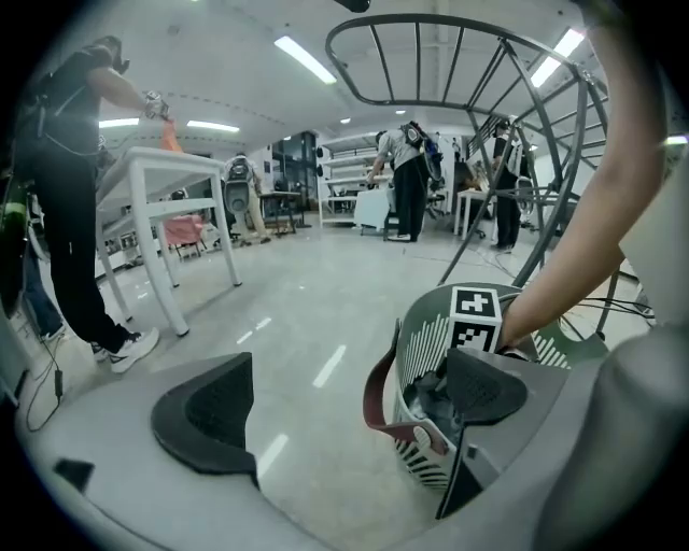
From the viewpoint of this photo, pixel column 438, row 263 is 129 centimeters away.
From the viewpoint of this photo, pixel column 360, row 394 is 37 centimeters away.
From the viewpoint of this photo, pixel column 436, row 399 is 28 centimeters away.
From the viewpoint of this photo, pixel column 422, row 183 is 163 centimeters away.
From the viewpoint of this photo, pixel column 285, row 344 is 53 centimeters away.
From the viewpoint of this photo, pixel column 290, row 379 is 41 centimeters away.
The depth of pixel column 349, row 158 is 285 centimeters.
